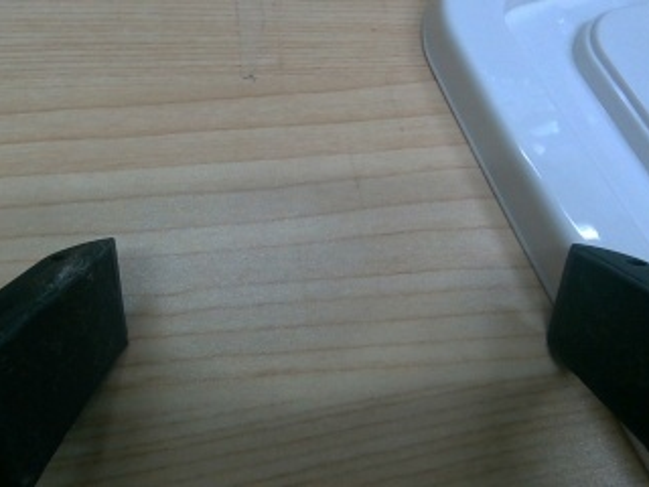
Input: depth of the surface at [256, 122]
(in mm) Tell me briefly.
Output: It's 120 mm away.
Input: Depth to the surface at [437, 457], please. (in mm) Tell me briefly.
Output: Depth: 88 mm.
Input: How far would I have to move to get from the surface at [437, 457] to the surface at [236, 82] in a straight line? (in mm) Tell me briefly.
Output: About 107 mm, straight-line.
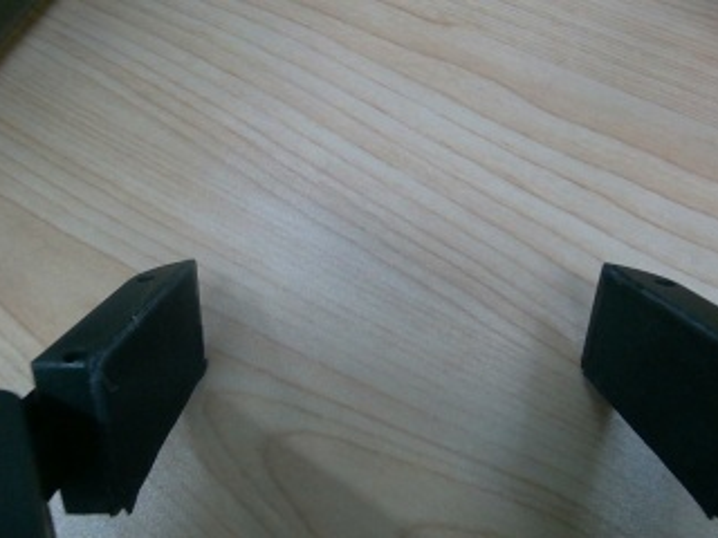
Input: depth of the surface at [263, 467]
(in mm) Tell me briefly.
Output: It's 91 mm away.
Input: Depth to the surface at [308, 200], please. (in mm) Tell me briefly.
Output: Depth: 120 mm.
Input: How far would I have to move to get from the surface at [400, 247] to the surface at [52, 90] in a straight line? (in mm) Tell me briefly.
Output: About 110 mm, straight-line.
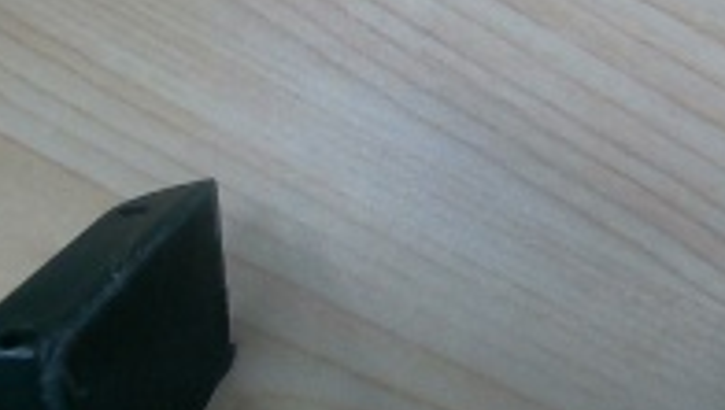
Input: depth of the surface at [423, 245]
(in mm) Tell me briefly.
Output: It's 108 mm away.
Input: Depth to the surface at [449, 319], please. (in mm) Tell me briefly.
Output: Depth: 103 mm.
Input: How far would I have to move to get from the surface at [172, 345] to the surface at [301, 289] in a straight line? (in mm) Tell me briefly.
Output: About 30 mm, straight-line.
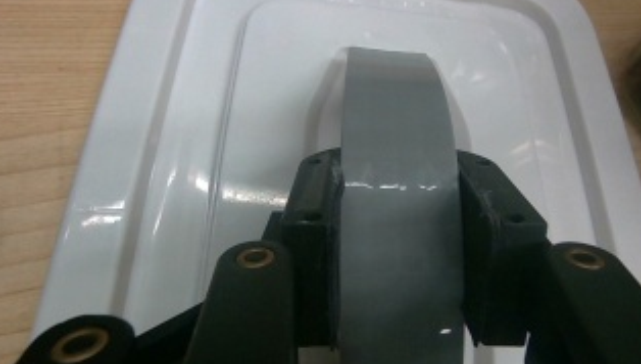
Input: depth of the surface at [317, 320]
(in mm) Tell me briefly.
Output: It's 81 mm away.
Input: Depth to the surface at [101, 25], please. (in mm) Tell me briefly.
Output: Depth: 158 mm.
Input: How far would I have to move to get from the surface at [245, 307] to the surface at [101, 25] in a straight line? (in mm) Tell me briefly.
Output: About 136 mm, straight-line.
